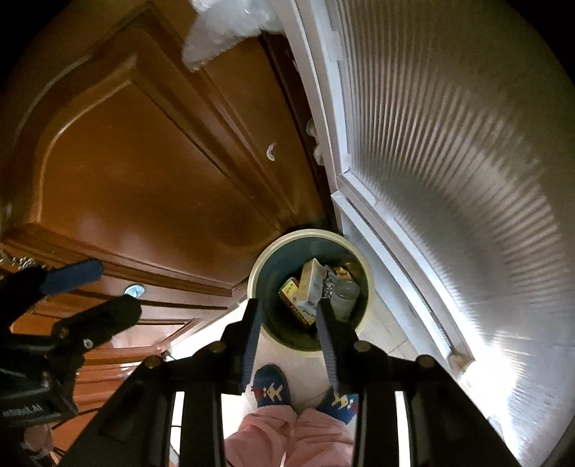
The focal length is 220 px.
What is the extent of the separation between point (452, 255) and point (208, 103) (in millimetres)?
224

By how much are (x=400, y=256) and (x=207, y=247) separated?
26.9 cm

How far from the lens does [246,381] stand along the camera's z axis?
0.070m

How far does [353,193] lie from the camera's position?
219 mm

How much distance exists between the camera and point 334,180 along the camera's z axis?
0.769 ft

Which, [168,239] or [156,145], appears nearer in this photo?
[156,145]

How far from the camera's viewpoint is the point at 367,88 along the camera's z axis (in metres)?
0.096

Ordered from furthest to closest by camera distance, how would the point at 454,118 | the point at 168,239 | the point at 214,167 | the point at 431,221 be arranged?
the point at 168,239
the point at 214,167
the point at 431,221
the point at 454,118

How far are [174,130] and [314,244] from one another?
354 millimetres

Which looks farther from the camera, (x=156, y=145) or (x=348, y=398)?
(x=348, y=398)

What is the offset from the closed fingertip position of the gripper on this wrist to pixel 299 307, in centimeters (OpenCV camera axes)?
(2.5, 10.7, 38.3)

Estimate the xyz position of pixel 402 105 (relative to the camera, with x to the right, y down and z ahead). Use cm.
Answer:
(5.9, -7.3, 8.5)

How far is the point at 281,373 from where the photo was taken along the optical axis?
0.565 meters

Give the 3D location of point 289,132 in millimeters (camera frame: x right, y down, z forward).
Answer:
(2, -129, 223)

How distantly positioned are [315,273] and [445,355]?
0.364m

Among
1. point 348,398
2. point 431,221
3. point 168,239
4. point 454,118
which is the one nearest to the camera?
point 454,118

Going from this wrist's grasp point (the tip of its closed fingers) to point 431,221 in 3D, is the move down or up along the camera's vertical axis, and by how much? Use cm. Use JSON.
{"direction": "up", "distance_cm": 5.5}

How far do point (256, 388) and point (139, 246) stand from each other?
1.693 ft

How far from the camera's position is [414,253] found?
17.5 cm

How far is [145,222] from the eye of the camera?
21.1cm

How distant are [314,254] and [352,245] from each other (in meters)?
0.132

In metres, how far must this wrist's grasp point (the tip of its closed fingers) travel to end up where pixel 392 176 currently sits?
0.119

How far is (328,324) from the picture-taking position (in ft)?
0.313

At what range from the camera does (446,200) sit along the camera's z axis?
105 millimetres

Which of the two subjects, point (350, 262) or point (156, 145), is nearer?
point (156, 145)

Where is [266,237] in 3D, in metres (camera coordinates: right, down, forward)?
(-0.042, -0.018, 0.413)

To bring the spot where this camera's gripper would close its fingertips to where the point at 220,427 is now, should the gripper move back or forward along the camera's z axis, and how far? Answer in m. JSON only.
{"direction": "back", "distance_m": 0.086}
